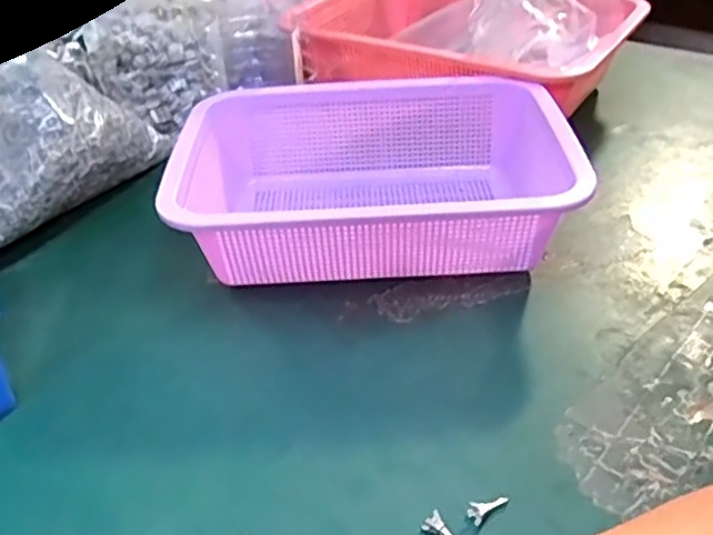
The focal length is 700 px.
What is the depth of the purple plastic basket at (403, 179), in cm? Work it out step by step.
Edges: (156, 195), (595, 174)
True span ≈ 31.3 cm
Span in pixels = √((595 - 156)² + (195 - 174)²) = 440 px
Depth = focal length × true span / span in pixels = 700 × 31.3 / 440 = 49.8 cm
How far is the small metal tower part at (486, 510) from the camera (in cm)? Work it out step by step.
Edges: (474, 526), (507, 497)
True span ≈ 2.1 cm
Span in pixels = √((507 - 474)² + (526 - 497)²) = 44 px
Depth = focal length × true span / span in pixels = 700 × 2.1 / 44 = 33.4 cm
